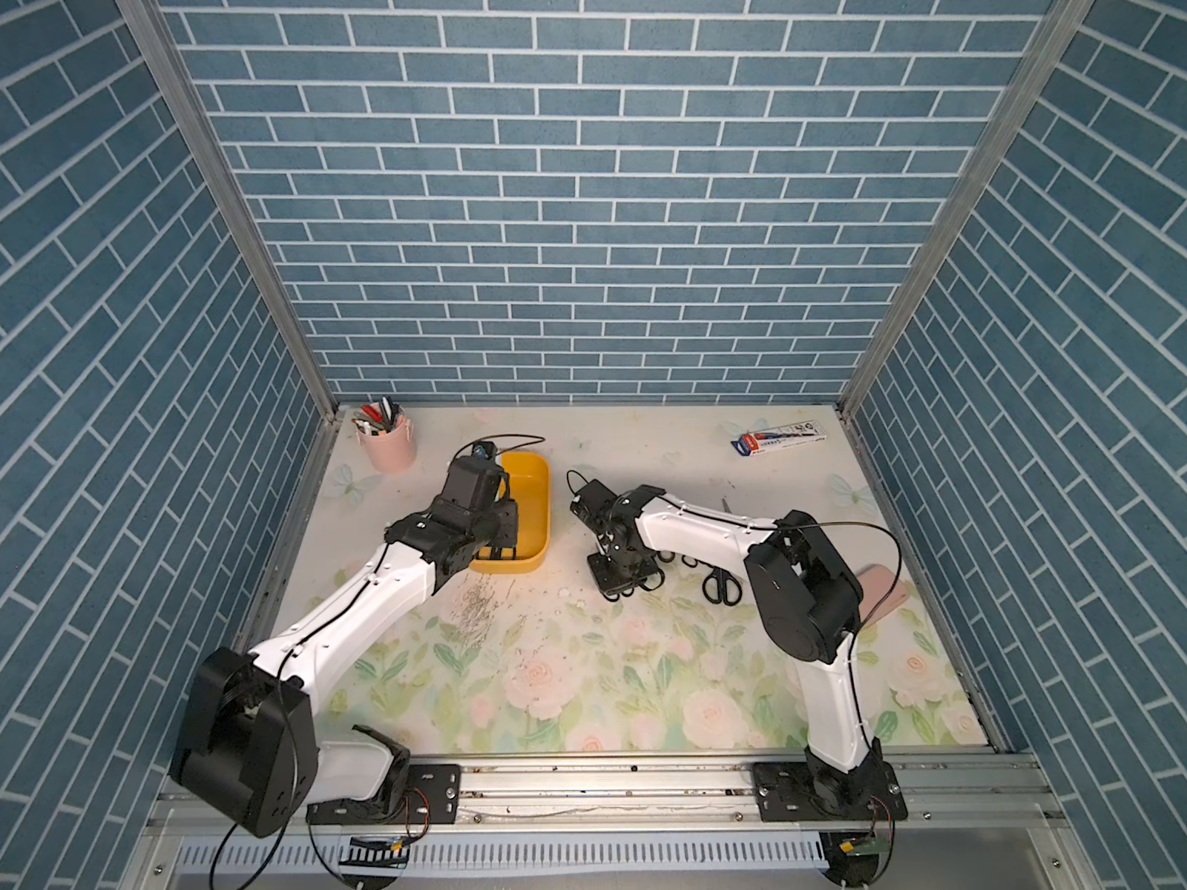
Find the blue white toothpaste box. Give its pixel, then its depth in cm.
(786, 435), 116.8 cm
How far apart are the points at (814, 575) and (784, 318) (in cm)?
68.0
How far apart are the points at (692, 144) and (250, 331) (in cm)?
81.2
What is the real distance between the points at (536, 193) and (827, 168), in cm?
47.0
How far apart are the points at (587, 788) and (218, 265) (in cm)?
98.7
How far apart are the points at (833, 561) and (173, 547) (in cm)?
86.3
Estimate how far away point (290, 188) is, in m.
0.899
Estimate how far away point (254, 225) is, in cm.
93.8
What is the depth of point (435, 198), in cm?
90.8
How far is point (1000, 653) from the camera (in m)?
0.845
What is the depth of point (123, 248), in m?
0.684
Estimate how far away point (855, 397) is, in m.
1.238
